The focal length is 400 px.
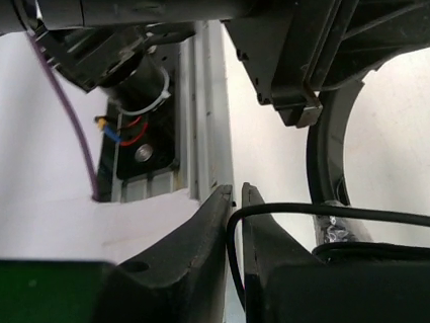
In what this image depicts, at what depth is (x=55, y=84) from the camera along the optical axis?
0.557 metres

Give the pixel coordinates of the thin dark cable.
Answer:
(415, 222)

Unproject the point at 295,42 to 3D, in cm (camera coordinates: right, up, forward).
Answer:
(2.0, 3.0, 9.9)

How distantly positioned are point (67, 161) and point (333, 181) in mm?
388

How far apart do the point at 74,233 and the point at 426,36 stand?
0.371 m

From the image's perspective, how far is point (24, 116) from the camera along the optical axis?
55.8 centimetres

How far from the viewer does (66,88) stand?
0.546 metres

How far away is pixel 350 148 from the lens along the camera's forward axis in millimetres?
327

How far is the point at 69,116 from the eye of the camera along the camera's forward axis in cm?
51.2

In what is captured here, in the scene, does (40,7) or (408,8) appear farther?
(408,8)

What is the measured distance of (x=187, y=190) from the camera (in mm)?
382

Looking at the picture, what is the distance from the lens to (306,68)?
0.107 meters

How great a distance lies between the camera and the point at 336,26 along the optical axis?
0.110 meters

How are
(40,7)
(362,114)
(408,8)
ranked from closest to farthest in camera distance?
(40,7) < (408,8) < (362,114)

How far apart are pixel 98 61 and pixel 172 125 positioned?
0.341ft

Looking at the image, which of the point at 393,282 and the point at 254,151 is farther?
the point at 254,151

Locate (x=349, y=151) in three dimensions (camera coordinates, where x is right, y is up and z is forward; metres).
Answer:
(0.114, 0.009, 0.326)
